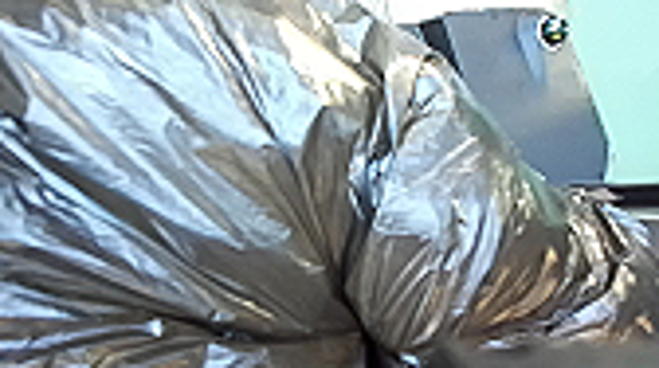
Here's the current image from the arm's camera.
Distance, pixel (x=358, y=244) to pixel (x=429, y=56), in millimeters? 78 mm
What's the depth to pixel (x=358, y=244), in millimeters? 126 mm
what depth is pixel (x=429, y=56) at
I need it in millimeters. 139 mm
